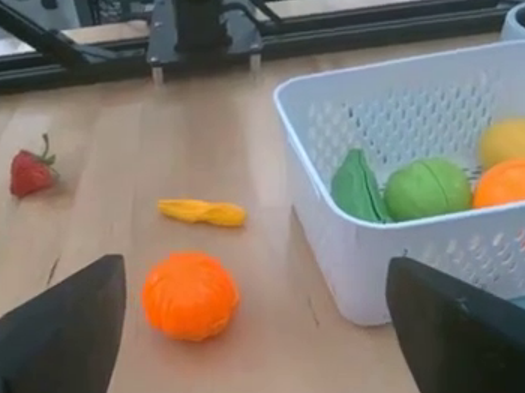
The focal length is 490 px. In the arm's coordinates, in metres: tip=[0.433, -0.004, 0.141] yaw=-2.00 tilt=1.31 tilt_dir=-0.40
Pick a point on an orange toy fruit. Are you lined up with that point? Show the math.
Orange toy fruit: pixel (189, 297)
Going straight down, the gripper lands: below the picture
Gap right in the picture ≈ -0.038 m
Gap up in the picture ≈ 0.102 m
Picture right, in the arm's axes = (cos(yaw), sin(yaw)) = (cos(-2.00), sin(-2.00)) = (-0.416, -0.909)
Picture up, in the arm's axes = (-sin(yaw), cos(yaw)) = (0.909, -0.416)
Move = gap right × picture right + gap up × picture up = -0.038 × (-0.416, -0.909) + 0.102 × (0.909, -0.416) = (0.109, -0.008) m
Goal = tip + move = (0.433, -0.004) + (0.109, -0.008) = (0.542, -0.012) m
Length of the move = √(0.109² + (-0.008)²) = 0.109 m
Lined up (within 0.02 m)? 0.109 ≥ 0.02, so no
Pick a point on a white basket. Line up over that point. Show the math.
White basket: pixel (408, 108)
Going straight down, the gripper lands: below the picture
Gap right in the picture ≈ 0.115 m
Gap up in the picture ≈ 0.235 m
Picture right, in the arm's axes = (cos(yaw), sin(yaw)) = (cos(-2.00), sin(-2.00)) = (-0.416, -0.909)
Picture up, in the arm's axes = (-sin(yaw), cos(yaw)) = (0.909, -0.416)
Move = gap right × picture right + gap up × picture up = 0.115 × (-0.416, -0.909) + 0.235 × (0.909, -0.416) = (0.166, -0.202) m
Goal = tip + move = (0.433, -0.004) + (0.166, -0.202) = (0.599, -0.206) m
Length of the move = √(0.166² + (-0.202)²) = 0.261 m
Lined up before moving (within 0.02 m)? 0.261 ≥ 0.02, so no
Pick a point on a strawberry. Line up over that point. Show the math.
Strawberry: pixel (32, 173)
Going straight down, the gripper lands: below the picture
Gap right in the picture ≈ -0.172 m
Gap up in the picture ≈ 0.250 m
Picture right, in the arm's axes = (cos(yaw), sin(yaw)) = (cos(-2.00), sin(-2.00)) = (-0.416, -0.909)
Picture up, in the arm's axes = (-sin(yaw), cos(yaw)) = (0.909, -0.416)
Move = gap right × picture right + gap up × picture up = -0.172 × (-0.416, -0.909) + 0.250 × (0.909, -0.416) = (0.299, 0.052) m
Goal = tip + move = (0.433, -0.004) + (0.299, 0.052) = (0.732, 0.048) m
Length of the move = √(0.299² + 0.052²) = 0.303 m
Lined up before moving (within 0.02 m)? 0.303 ≥ 0.02, so no
